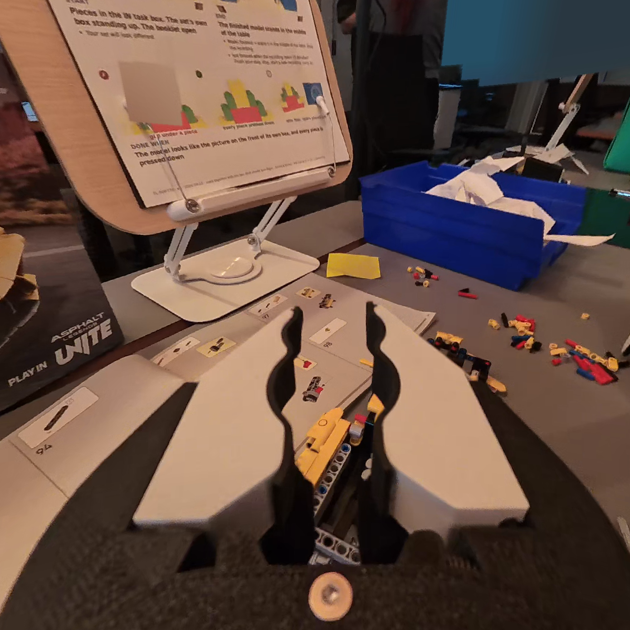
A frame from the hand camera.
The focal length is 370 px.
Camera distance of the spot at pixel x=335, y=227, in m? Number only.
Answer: 0.702
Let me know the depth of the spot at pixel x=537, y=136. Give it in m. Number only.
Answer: 2.398
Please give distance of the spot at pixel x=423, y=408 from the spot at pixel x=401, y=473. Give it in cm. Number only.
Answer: 2.0
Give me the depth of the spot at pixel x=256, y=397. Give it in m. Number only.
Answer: 0.089
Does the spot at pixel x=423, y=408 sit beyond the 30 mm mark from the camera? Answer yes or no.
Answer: yes
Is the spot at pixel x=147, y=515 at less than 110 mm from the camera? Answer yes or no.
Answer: yes
